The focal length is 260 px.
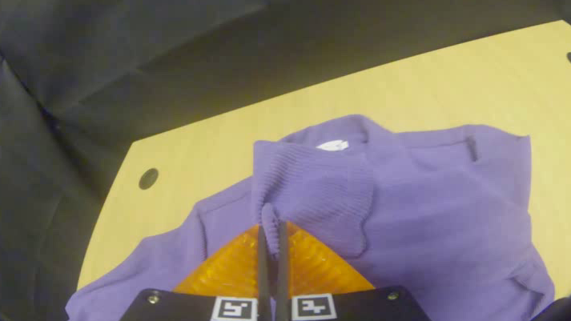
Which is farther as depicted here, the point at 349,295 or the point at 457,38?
the point at 457,38

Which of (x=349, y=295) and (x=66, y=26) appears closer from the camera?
(x=349, y=295)

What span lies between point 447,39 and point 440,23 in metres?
0.042

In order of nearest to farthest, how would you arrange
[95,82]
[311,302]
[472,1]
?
[311,302] < [472,1] < [95,82]

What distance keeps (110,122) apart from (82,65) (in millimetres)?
191

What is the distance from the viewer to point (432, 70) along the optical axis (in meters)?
0.317

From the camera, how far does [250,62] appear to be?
16.28 inches

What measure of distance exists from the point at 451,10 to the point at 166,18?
50.2 cm

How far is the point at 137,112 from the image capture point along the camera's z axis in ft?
1.670

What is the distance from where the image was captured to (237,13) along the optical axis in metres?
0.331

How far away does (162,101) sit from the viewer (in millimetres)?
483

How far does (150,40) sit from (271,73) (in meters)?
0.234

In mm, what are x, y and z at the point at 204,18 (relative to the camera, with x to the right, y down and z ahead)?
(-130, -253, 335)

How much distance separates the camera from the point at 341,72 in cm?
43.0

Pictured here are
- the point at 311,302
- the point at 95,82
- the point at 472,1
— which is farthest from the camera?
the point at 95,82

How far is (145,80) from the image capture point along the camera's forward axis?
435 millimetres

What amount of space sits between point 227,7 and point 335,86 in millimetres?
226

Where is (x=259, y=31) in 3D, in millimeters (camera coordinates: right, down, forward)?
(-40, -235, 363)

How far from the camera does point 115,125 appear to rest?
0.546 m

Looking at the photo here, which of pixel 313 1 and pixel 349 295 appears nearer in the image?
pixel 349 295

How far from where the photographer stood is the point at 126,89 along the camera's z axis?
45.1cm

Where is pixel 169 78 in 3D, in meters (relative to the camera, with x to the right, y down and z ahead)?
(-0.226, -0.175, 0.434)

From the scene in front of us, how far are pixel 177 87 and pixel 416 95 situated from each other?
428 mm
